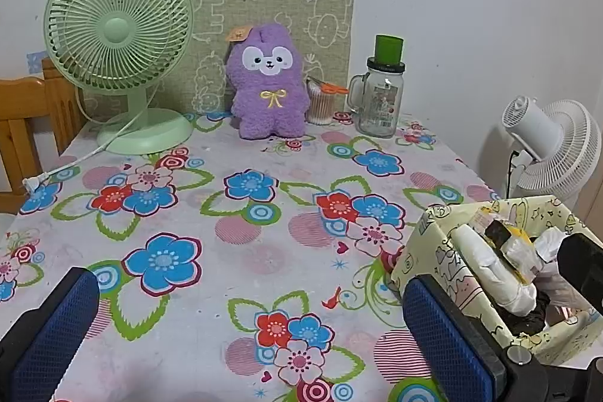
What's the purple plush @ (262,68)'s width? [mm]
Maybe 124 mm.
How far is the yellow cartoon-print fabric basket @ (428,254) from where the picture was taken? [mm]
Approximately 272 mm.
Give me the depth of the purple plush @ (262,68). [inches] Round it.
25 in or so.
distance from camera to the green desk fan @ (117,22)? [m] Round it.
Estimated at 0.44 m.
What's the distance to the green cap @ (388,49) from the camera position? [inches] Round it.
I'd estimate 24 in.
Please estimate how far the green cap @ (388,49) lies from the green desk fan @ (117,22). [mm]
Best guess: 452 mm.
